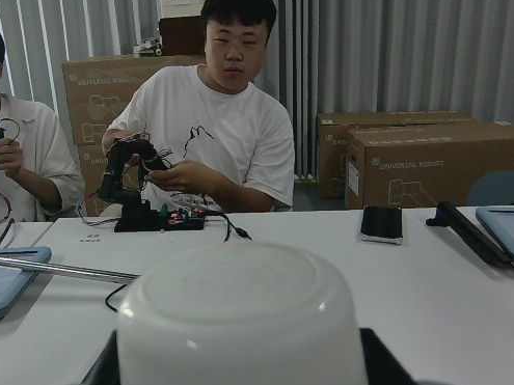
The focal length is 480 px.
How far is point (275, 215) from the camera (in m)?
1.10
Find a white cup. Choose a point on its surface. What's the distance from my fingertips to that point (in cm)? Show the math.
Where the fingertips would meet: pixel (241, 350), depth ≈ 16.0 cm
White cup: pixel (234, 333), depth ≈ 9.9 cm
Ahead = object depth - fingertip depth = 9.9 - 16.0 = -6.1 cm
Right of the fingertips ≈ -0.6 cm
Down from the fingertips ≈ -2.5 cm
Distance = √(ahead² + right² + down²) = √((-6.1)² + (-0.6)² + (-2.5)²) = 6.6 cm
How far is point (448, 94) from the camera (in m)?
3.14
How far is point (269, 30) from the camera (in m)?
1.27
